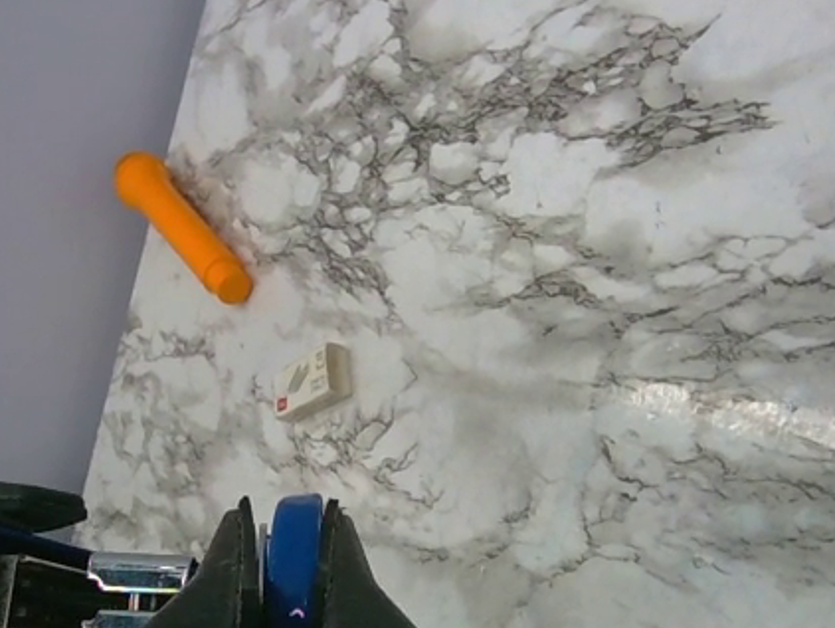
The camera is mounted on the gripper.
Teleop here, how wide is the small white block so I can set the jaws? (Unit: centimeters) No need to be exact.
3
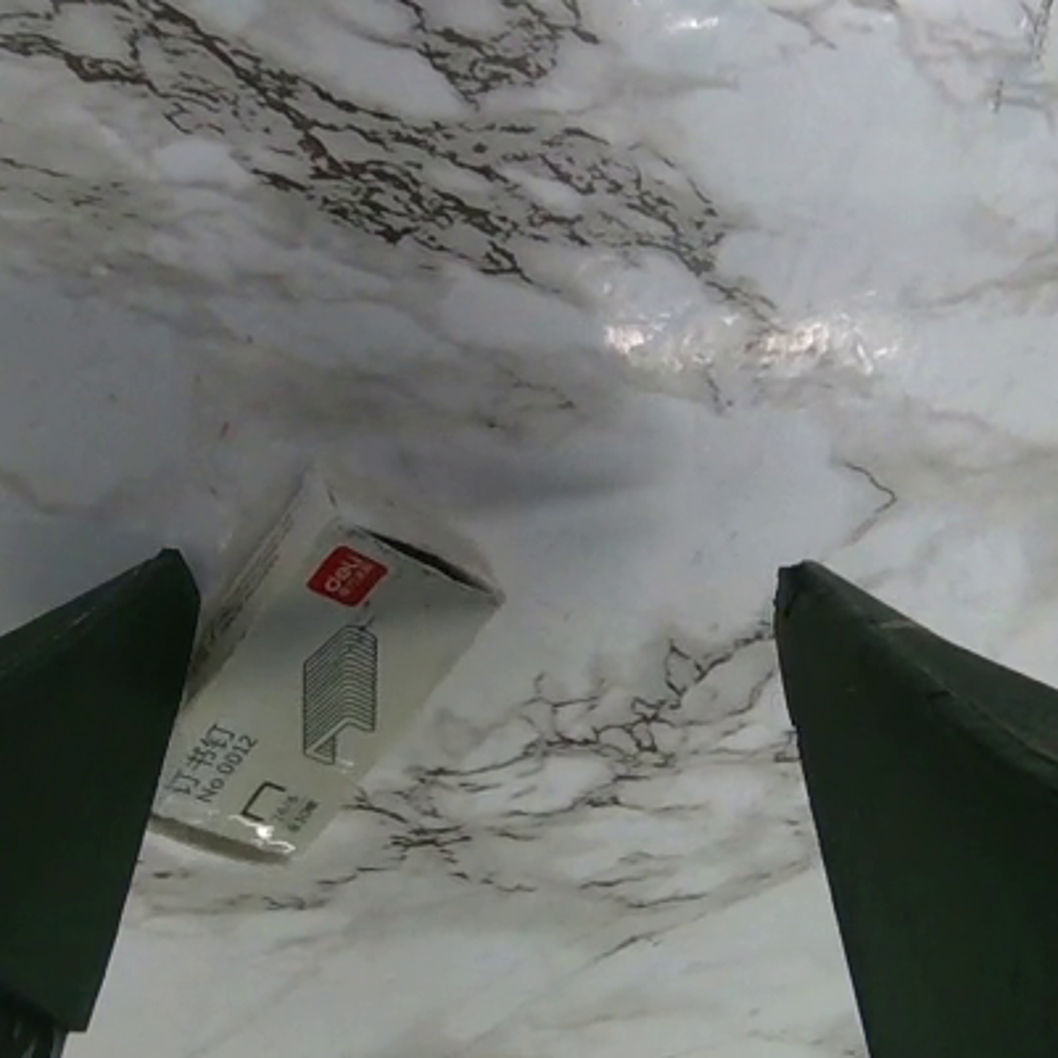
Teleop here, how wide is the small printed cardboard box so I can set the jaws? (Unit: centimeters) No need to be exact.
3
